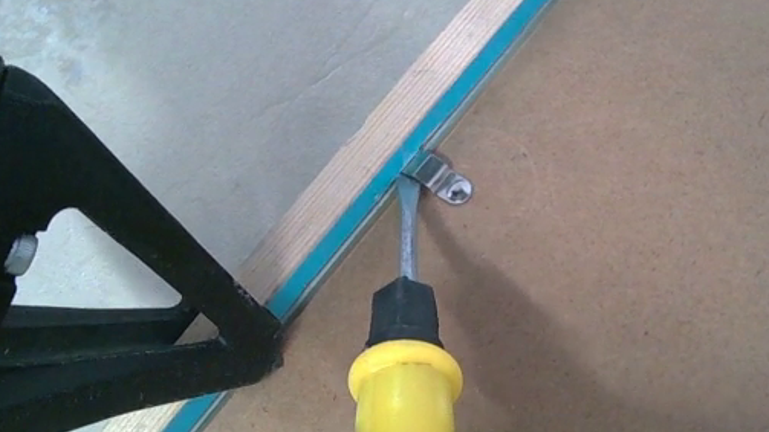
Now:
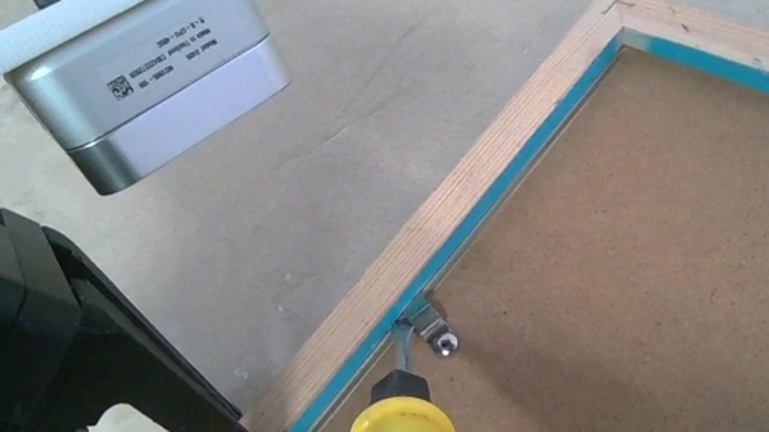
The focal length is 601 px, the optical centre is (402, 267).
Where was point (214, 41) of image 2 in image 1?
out of view
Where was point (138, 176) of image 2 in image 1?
moved
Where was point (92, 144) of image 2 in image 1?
moved
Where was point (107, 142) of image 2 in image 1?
moved
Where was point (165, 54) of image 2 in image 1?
out of view
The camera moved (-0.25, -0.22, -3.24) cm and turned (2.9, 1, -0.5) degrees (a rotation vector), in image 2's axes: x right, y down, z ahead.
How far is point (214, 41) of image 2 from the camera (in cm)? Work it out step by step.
Match in image 1: out of view, so can't triangulate
Depth by eye ~ 10.4 cm
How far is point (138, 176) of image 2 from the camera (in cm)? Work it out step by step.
Match in image 1: it moved, so can't triangulate
Depth by eye ~ 10.4 cm
